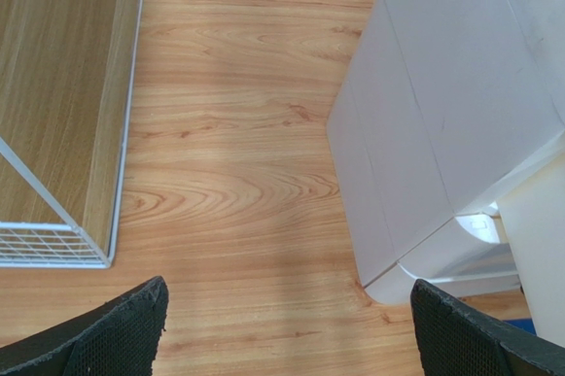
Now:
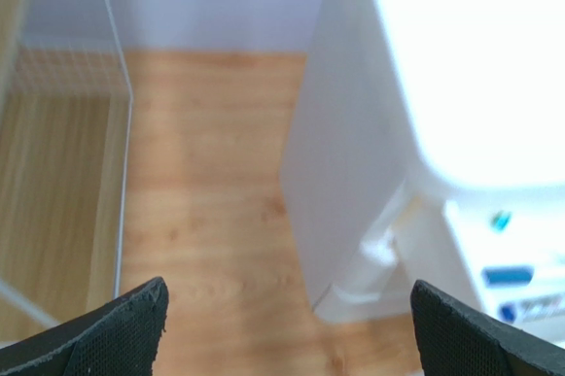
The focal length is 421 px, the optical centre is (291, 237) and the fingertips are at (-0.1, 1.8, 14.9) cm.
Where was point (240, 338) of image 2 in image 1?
[254, 248]
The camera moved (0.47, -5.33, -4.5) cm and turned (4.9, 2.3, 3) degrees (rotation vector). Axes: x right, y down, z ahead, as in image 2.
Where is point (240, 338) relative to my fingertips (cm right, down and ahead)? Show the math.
Match in image 1: (254, 248)
Lens distortion: small
With the camera's turn undone = (254, 248) rotated by (-4.9, -2.3, -3) degrees = (238, 287)
Shift in y = 287 − 338 = -51 px
Pixels from centre = 287 − 237 = 50 px
Depth = (focal length × move down − pixels from centre × move ahead) / shift = (421 × (-5.33) − 50 × (-4.5)) / (-51) = (-2243.93 − (-225)) / (-51) = -2018.93 / (-51) = 39.6 cm
Right of the camera = (x − centre x) × depth / focal length = (240 − 291) × 39.6 / 421 = -4.8 cm
Down from the camera = (y − centre y) × depth / focal length = (338 − 237) × 39.6 / 421 = 9.5 cm
Offset = (right, down, depth) − fingertips = (-4.8, 9.5, 39.6) − (-0.1, 1.8, 14.9) = (-4.7, 7.7, 24.7) cm
Between the fingers? no
